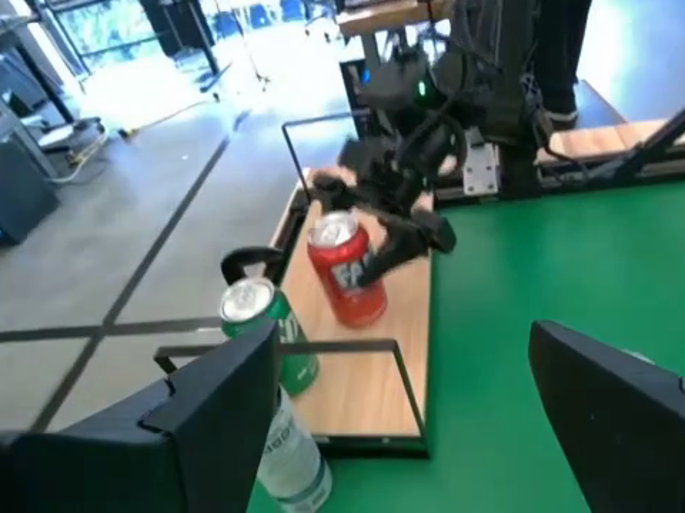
In terms of distance to the camera, between the spot at pixel (116, 230) and the spot at pixel (93, 385) the larger belongs to the spot at pixel (116, 230).
In terms of distance to the camera, between the spot at pixel (523, 107) and the spot at pixel (415, 178) the larger belongs to the spot at pixel (523, 107).
In terms of distance to the camera, between the spot at pixel (458, 368) and the spot at pixel (151, 121) the larger belongs to the spot at pixel (151, 121).
The vector from the spot at pixel (116, 230) to the spot at pixel (458, 368) has a length of 106.5 inches.
From the look of it, the spot at pixel (396, 81) is 18.8 inches from the camera.
